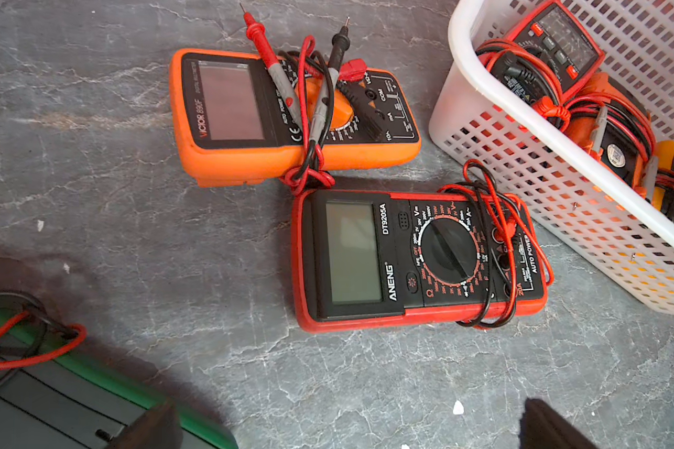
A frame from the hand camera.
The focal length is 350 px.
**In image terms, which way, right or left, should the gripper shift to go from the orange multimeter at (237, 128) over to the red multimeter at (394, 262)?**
right

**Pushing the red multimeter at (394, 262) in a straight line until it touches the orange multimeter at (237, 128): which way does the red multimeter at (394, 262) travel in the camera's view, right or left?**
left

